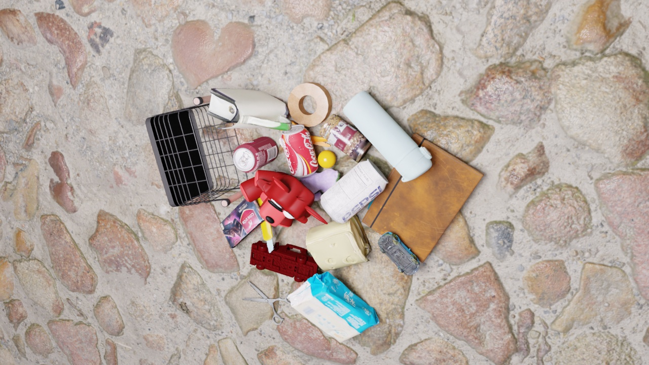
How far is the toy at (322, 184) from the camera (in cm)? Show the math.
Edge pixels: (310, 190), (337, 170)
Actual span ≈ 7.5 cm
Apparent span = √((337 - 310)² + (190 - 170)²) = 34 px
Focal length ≈ 470 px
Depth = focal length × actual span / apparent span = 470 × 7.5 / 34 = 103.7 cm
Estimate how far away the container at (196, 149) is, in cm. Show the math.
Edge pixels: (184, 108), (210, 201)
Actual span ≈ 22.0 cm
Apparent span = √((210 - 184)² + (201 - 108)²) = 97 px
Depth = focal length × actual span / apparent span = 470 × 22.0 / 97 = 106.6 cm
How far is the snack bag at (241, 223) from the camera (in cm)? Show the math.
Edge pixels: (224, 236), (258, 205)
Actual span ≈ 11.0 cm
Apparent span = √((258 - 224)² + (236 - 205)²) = 46 px
Depth = focal length × actual span / apparent span = 470 × 11.0 / 46 = 112.4 cm
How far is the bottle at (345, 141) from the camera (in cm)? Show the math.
Edge pixels: (324, 122), (366, 152)
Actual span ≈ 11.0 cm
Apparent span = √((366 - 324)² + (152 - 122)²) = 52 px
Depth = focal length × actual span / apparent span = 470 × 11.0 / 52 = 99.4 cm
